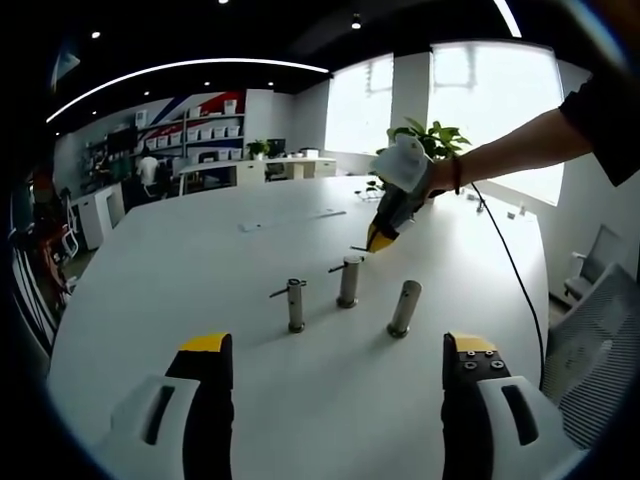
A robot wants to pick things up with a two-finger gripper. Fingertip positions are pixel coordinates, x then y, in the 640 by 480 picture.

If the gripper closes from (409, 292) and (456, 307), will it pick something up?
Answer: No

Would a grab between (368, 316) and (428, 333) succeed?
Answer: No

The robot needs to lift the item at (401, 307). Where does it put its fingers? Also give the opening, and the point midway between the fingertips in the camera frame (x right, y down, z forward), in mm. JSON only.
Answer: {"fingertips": [[379, 298], [432, 316]], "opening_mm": 61, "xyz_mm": [76, 68, 205]}

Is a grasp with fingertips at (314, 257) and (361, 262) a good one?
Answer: No

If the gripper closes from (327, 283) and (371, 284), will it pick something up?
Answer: Yes

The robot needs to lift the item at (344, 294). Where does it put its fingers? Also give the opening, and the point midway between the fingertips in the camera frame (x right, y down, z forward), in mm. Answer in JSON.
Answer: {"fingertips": [[332, 278], [366, 283]], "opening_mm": 41, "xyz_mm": [20, 45, 249]}

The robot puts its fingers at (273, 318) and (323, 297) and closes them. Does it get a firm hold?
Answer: Yes

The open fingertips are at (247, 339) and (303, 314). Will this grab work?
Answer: No

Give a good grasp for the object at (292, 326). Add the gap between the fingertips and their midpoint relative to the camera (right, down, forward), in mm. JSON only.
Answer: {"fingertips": [[266, 306], [328, 304]], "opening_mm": 64, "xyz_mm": [-36, 64, 205]}

